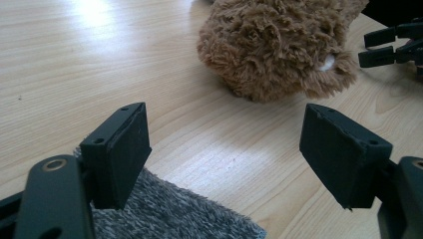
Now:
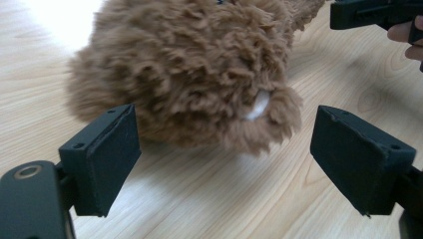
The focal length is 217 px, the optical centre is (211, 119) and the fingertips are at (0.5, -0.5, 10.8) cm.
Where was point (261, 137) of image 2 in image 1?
[331, 81]
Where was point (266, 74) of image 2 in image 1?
[335, 41]
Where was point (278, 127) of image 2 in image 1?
[343, 76]
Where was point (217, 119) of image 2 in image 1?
[303, 67]
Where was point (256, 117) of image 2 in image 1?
[327, 69]
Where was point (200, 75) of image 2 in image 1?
[298, 35]
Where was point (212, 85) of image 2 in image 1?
[304, 42]
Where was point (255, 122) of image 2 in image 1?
[327, 72]
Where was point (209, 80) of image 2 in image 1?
[303, 38]
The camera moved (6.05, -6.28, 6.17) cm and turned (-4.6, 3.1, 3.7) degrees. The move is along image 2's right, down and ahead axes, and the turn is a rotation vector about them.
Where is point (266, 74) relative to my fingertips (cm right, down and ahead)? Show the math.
Match in image 1: (335, 41)
Lens distortion: small
With the camera's turn undone = (335, 41) rotated by (4.6, -3.1, -3.7) degrees = (318, 16)
Shift in y = 16 - 74 = -58 px
Pixels from centre = 16 - 119 = -103 px
Depth = (focal length × move down - pixels from centre × move ahead) / shift = (217 × (-6.28) - (-103) × 6.17) / (-58) = (-1362.76 - (-635.51)) / (-58) = -727.25 / (-58) = 12.5 cm
Right of the camera = (x - centre x) × depth / focal length = (266 - 211) × 12.5 / 217 = 3.2 cm
Down from the camera = (y - centre y) × depth / focal length = (74 - 119) × 12.5 / 217 = -2.6 cm
Offset = (right, down, depth) - fingertips = (3.2, -2.6, 12.5) - (0.5, -0.5, 10.8) = (2.7, -2.1, 1.7) cm
Would closing now pinch that exact spot? no
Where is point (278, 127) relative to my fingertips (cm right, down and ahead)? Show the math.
Match in image 1: (343, 76)
Lens distortion: small
With the camera's turn undone = (343, 76) rotated by (4.6, -3.1, -3.7) degrees = (326, 51)
Shift in y = 51 - 127 = -76 px
Pixels from centre = 51 - 119 = -68 px
Depth = (focal length × move down - pixels from centre × move ahead) / shift = (217 × (-6.28) - (-68) × 6.17) / (-76) = (-1362.76 - (-419.56)) / (-76) = -943.2 / (-76) = 12.4 cm
Right of the camera = (x - centre x) × depth / focal length = (278 - 211) × 12.4 / 217 = 3.8 cm
Down from the camera = (y - centre y) × depth / focal length = (127 - 119) × 12.4 / 217 = 0.5 cm
Offset = (right, down, depth) - fingertips = (3.8, 0.5, 12.4) - (0.5, -0.5, 10.8) = (3.3, 1.0, 1.6) cm
Would closing now pinch that exact spot? maybe
